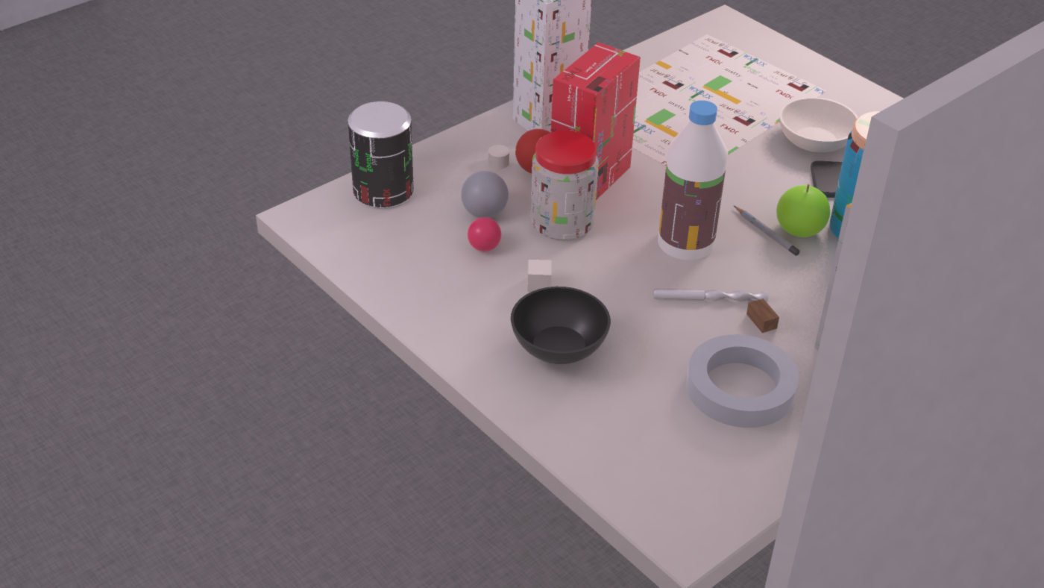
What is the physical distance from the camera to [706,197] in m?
1.525

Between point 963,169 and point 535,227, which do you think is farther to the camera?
point 535,227

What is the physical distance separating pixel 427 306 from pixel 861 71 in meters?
1.865

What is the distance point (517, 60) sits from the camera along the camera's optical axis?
5.681 feet

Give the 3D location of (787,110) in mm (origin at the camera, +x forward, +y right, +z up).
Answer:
(1778, 346, 239)

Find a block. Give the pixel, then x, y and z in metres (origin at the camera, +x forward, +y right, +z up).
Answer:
(539,274), at (1.516, 0.020, 0.022)

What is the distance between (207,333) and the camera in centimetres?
236.5

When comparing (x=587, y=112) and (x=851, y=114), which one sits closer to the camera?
(x=587, y=112)

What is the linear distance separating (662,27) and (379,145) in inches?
69.33

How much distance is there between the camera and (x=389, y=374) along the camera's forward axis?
7.541 ft

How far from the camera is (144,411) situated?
2221 mm

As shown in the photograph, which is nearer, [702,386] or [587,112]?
[702,386]

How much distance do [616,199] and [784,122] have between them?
25.4 centimetres

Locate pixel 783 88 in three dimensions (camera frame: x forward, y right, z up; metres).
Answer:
(1.869, 0.359, 0.282)

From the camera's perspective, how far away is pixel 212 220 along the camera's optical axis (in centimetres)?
260.7

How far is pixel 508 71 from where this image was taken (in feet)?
9.976

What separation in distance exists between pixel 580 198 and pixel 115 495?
961mm

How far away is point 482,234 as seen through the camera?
1.558 meters
